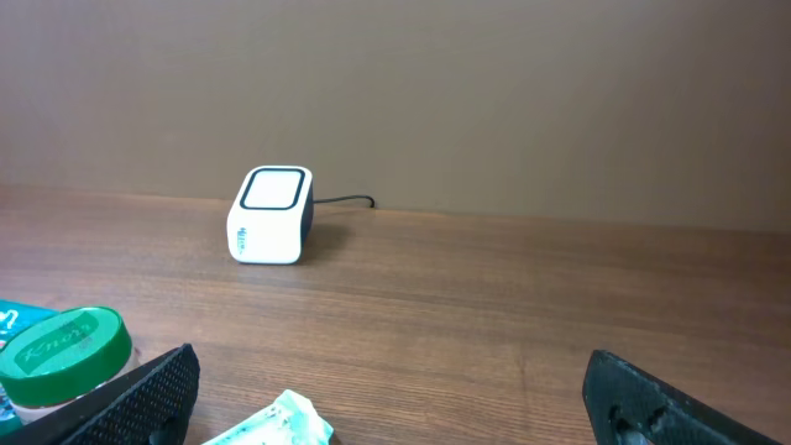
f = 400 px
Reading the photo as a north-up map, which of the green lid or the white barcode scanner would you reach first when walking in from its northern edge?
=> the white barcode scanner
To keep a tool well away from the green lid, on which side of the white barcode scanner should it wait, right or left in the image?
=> right
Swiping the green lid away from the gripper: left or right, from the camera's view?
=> left
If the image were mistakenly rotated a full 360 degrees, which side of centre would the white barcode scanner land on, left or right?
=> left
